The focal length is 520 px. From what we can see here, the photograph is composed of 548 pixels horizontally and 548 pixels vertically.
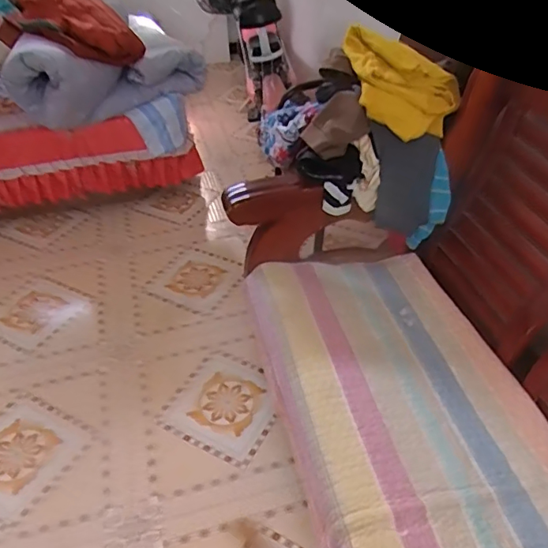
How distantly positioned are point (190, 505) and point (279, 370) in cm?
40.4

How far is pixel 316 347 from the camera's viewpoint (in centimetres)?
121.7

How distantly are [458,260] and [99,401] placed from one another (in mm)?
1083

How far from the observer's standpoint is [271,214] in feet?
4.481

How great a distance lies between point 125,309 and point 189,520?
80.6 centimetres

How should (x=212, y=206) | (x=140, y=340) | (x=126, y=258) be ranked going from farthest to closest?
(x=212, y=206) > (x=126, y=258) > (x=140, y=340)

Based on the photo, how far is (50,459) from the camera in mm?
1343

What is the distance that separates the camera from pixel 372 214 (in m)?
1.402

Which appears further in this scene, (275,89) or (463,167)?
(275,89)

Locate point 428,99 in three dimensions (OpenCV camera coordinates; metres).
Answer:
(0.400, -0.452, 1.337)

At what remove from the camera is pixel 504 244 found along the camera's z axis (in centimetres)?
124.9

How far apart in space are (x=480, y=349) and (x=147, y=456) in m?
0.897

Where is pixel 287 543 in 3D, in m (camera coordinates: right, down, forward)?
(0.032, 0.624, 1.192)

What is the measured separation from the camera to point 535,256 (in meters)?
1.173

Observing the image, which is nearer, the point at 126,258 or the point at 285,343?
the point at 285,343

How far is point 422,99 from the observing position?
1.332 meters

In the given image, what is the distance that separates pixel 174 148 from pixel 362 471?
1.662 meters

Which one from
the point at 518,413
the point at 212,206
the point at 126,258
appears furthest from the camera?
the point at 212,206

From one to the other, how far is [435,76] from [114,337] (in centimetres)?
126.5

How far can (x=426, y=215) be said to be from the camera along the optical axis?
1.401 meters

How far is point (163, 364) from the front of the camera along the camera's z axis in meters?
1.591

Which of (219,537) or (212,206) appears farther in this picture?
(212,206)

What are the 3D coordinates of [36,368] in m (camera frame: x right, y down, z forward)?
(-0.744, 0.296, 1.615)
